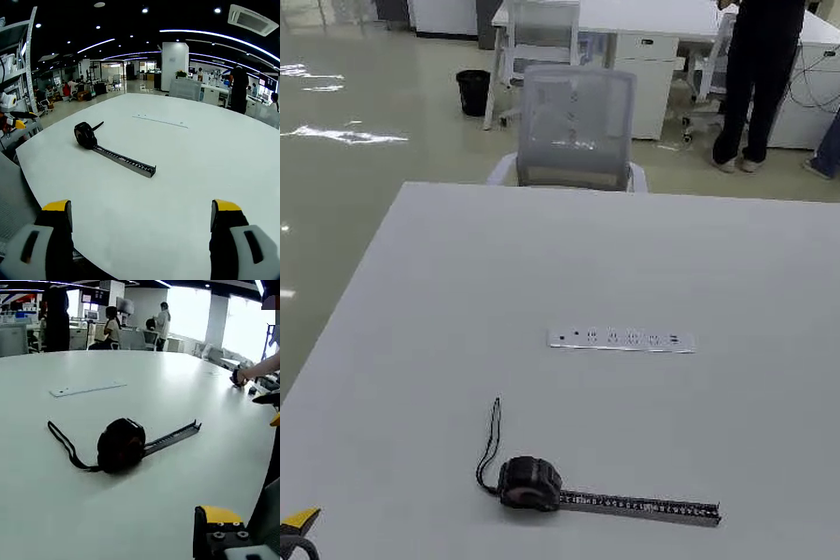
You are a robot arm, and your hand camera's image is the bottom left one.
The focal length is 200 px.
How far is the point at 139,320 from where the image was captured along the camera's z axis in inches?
248.38

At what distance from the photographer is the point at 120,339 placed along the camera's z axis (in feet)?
5.415

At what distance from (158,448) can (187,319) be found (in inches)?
234.08

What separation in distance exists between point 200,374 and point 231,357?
416.0 centimetres

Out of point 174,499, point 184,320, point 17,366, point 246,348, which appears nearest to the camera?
point 174,499

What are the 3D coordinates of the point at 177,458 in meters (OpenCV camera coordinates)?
(0.083, 0.081, 0.419)

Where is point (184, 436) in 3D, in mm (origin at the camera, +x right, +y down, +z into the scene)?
(119, 41, 508)

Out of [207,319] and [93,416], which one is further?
[207,319]

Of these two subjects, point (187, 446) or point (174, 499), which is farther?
point (187, 446)

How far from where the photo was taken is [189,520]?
282mm

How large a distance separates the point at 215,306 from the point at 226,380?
14.650ft

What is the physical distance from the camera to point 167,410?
24.81 inches

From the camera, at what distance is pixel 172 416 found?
1.978 ft

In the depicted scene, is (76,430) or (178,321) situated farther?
(178,321)

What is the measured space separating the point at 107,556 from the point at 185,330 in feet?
20.258

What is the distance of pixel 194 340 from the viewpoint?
17.550 feet

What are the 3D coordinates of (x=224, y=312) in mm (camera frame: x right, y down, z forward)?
(2443, -2771, 4422)

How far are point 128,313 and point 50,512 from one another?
5216mm

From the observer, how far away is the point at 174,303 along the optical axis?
17.828ft

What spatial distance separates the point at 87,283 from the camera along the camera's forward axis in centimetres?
599.3

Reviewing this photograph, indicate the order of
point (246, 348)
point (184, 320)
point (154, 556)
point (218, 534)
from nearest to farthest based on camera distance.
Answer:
1. point (218, 534)
2. point (154, 556)
3. point (246, 348)
4. point (184, 320)

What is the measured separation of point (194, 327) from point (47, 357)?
5.367m

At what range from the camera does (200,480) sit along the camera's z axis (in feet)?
1.219
